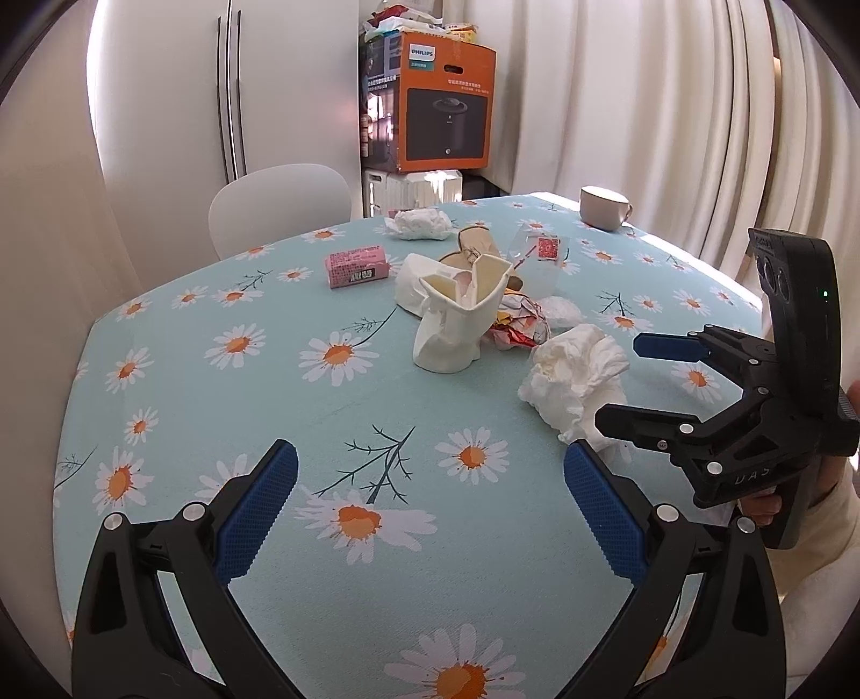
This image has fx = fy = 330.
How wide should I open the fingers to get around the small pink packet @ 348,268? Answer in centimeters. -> Approximately 3.5 centimeters
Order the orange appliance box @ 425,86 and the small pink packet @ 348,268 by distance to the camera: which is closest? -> The small pink packet
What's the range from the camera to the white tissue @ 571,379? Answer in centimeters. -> Approximately 17.5 centimeters
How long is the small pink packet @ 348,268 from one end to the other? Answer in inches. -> Approximately 2.4 inches
